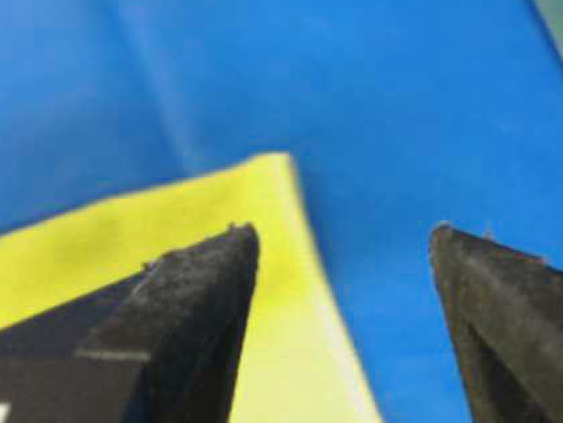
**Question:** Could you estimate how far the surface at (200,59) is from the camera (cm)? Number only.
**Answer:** 35.6

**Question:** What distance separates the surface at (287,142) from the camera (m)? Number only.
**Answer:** 0.347

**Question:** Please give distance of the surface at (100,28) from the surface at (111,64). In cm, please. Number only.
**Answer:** 1.8

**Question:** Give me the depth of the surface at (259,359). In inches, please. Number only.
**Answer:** 12.5

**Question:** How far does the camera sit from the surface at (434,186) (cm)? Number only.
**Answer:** 34.5

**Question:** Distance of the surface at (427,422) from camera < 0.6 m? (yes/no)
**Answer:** yes

